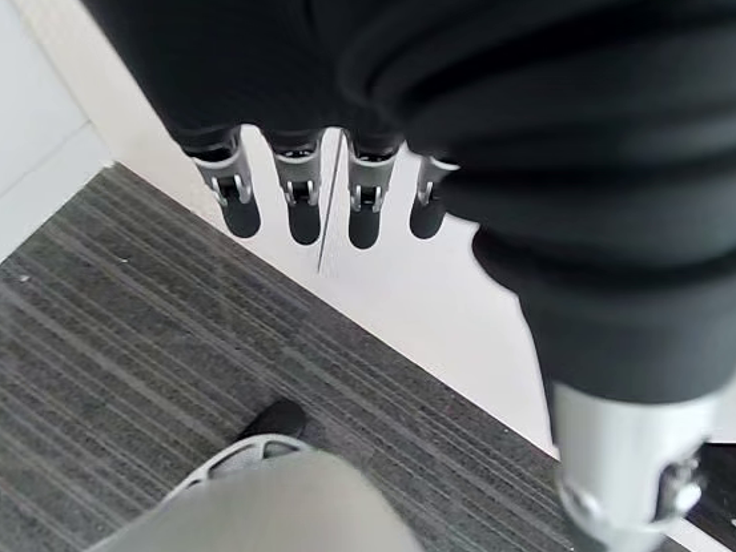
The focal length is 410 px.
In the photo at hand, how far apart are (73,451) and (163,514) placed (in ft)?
1.854

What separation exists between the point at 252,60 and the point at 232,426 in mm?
624

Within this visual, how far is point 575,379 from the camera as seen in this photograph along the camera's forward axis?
68 millimetres

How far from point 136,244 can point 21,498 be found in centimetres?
38.6

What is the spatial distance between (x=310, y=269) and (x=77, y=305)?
364 millimetres

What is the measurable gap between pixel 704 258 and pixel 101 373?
72.3 cm

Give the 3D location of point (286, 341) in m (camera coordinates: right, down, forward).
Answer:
(-0.128, 0.104, 0.660)

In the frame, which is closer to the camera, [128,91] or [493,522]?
[128,91]

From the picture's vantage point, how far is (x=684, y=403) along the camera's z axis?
0.206 feet

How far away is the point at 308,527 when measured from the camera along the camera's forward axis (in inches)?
5.26

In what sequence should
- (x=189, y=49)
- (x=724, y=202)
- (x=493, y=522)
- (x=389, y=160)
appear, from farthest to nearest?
(x=493, y=522), (x=389, y=160), (x=189, y=49), (x=724, y=202)

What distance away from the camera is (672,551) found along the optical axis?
620 millimetres

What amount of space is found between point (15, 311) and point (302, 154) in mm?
705

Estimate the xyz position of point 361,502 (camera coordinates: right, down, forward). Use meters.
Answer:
(-0.002, 0.085, 0.153)

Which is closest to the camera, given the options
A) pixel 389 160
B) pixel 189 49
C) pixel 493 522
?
pixel 189 49

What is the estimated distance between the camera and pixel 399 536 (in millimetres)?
160

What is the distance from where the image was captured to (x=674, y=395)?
0.203 ft

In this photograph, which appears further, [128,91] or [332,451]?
[332,451]

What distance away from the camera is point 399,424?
637 millimetres

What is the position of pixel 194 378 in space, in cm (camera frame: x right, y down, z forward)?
(-26.0, 15.5, 62.5)

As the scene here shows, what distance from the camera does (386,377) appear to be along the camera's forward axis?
659 mm

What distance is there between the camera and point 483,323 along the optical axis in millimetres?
422

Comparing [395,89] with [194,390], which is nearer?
[395,89]
